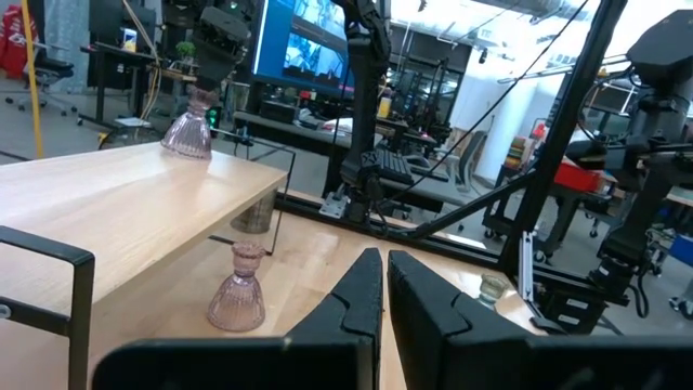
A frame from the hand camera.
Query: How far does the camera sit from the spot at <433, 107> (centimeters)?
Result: About 450.2 cm
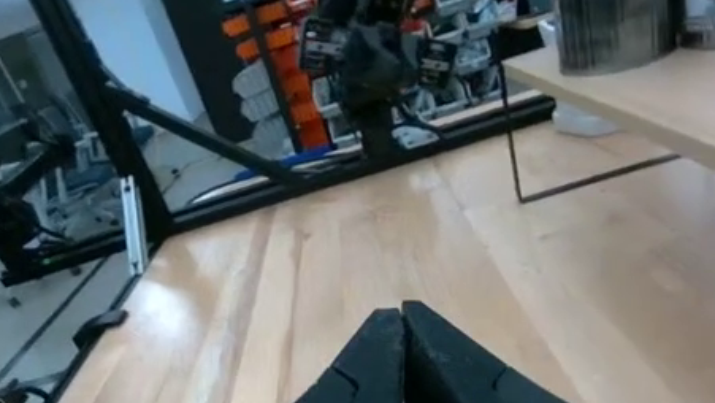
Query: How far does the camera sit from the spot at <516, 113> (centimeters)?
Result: About 76.9 cm
